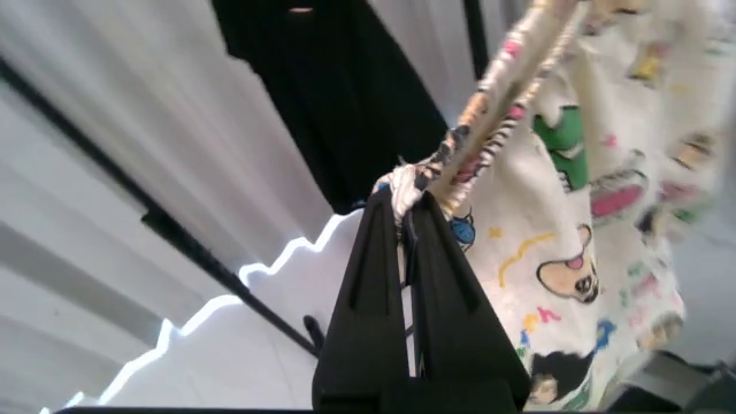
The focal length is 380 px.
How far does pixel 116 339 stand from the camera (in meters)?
1.213

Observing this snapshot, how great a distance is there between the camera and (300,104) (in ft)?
2.391

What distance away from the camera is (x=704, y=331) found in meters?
0.874

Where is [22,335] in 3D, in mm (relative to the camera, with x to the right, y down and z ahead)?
(-983, 354, 1055)

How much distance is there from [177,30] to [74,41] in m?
0.217

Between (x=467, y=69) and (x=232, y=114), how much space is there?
87.5 centimetres

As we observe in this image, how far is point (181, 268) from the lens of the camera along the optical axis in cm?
121.7

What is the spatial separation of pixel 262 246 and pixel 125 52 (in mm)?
718

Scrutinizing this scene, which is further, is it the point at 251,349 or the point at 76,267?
the point at 251,349

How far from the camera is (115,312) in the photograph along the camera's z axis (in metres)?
1.192

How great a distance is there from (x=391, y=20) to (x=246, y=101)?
507mm

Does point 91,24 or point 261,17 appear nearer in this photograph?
point 261,17

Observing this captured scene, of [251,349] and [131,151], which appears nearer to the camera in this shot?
[131,151]

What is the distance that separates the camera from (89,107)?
90.3cm

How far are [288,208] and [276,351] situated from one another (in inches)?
18.77

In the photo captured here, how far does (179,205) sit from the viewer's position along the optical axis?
3.750 ft

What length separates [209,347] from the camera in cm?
130.7

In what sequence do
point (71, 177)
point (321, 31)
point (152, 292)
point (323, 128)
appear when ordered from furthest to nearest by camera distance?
point (152, 292) > point (71, 177) > point (323, 128) > point (321, 31)

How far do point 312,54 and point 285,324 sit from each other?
63.4cm

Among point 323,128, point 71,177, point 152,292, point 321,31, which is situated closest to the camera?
point 321,31

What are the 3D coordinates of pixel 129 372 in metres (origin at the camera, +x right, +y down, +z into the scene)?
(-0.822, 0.556, 1.279)

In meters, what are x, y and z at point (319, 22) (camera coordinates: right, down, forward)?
(-0.070, -0.273, 0.540)

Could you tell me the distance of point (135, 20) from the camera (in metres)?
0.855
